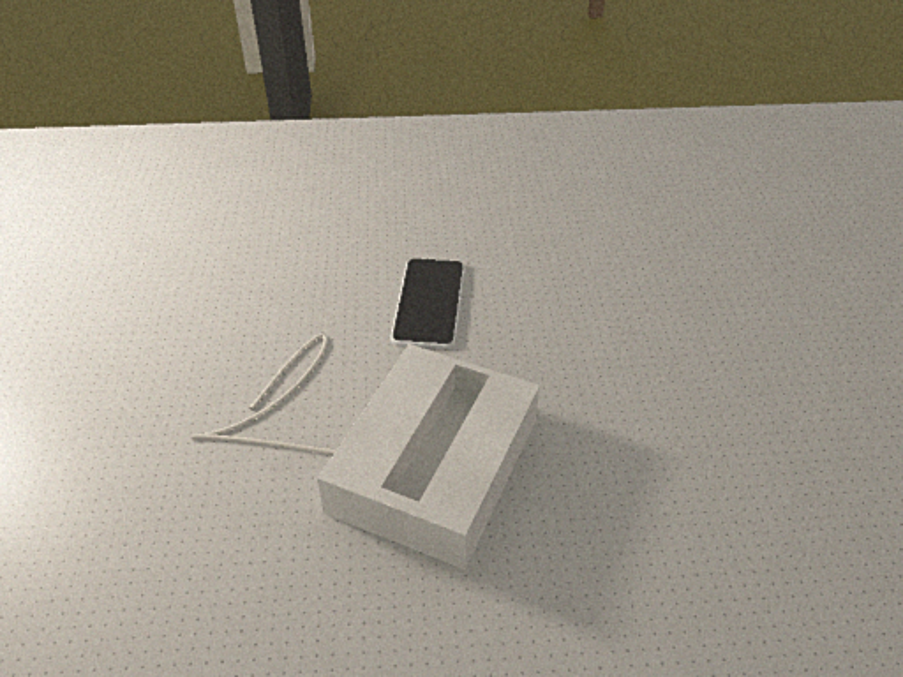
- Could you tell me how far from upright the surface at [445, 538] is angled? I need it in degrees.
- 1 deg
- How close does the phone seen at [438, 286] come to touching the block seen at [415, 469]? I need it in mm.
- 48 millimeters
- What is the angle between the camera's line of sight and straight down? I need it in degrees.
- 46 deg
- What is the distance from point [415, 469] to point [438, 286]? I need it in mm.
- 281 millimeters
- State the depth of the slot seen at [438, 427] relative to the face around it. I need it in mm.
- 34 millimeters
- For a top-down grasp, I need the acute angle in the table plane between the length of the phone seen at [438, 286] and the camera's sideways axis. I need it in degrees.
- 85 deg
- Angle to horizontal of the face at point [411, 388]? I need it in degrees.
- 0 deg
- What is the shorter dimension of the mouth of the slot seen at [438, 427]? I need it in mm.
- 37 millimeters
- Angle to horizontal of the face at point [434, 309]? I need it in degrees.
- 0 deg
